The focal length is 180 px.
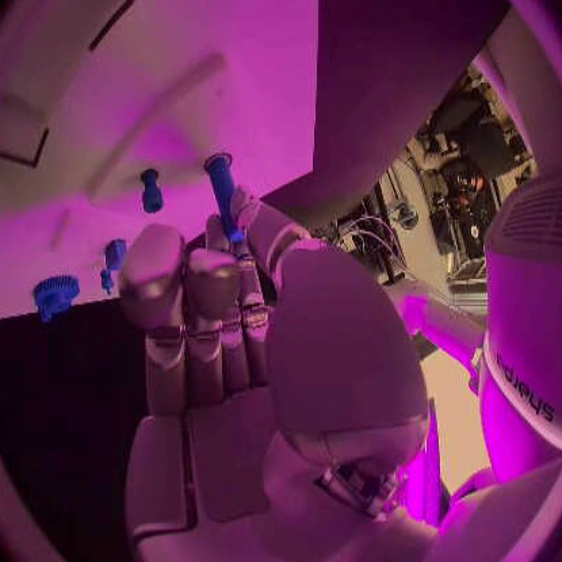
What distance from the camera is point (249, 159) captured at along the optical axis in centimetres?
14.0

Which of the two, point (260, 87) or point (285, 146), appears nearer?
point (260, 87)

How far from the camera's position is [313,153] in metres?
0.181

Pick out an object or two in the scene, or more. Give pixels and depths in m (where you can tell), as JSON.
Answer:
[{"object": "loose peg", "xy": [149, 191], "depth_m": 0.090}, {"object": "slim blue pin", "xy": [221, 191], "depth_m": 0.111}, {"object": "gear", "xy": [57, 294]}]

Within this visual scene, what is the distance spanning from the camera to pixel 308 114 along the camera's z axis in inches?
4.74

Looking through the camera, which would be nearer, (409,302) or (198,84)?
(198,84)

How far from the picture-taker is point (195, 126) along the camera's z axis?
0.084m

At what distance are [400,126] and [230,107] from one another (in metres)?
0.226

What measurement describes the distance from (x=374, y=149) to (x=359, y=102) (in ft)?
0.393

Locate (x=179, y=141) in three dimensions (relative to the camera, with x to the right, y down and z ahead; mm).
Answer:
(-60, -66, 85)

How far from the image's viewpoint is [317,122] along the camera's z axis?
137 mm

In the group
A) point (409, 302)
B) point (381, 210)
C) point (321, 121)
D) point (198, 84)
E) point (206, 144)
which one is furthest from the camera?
point (381, 210)

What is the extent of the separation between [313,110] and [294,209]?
0.210 metres

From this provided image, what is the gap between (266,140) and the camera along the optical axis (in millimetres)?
128

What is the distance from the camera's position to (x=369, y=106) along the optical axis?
13.3cm

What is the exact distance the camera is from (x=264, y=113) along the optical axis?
10.3 cm

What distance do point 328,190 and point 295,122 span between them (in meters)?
0.208

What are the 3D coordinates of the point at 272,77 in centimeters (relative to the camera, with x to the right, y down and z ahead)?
(-0.5, -9.4, 8.0)
